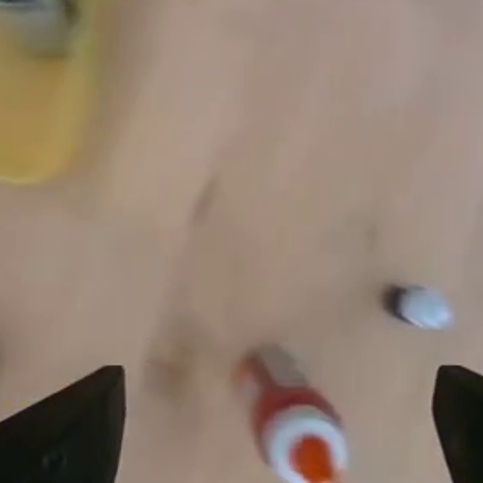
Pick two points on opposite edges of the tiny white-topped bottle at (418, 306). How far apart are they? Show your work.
Physical size ~ 3.8 cm
Edges: (382, 298), (453, 315)
Size in the image = sqrt((453 - 382)**2 + (315 - 298)**2) = 73 px
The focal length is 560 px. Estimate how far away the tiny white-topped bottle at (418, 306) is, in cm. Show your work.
Depth = focal length * physical size / size in the image = 560 * 3.8 / 73 = 29.2 cm
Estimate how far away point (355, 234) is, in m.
0.294
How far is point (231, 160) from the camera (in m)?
0.282
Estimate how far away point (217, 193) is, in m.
0.284
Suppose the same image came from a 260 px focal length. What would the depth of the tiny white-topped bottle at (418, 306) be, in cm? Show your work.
Depth = focal length * physical size / size in the image = 260 * 3.8 / 73 = 13.5 cm
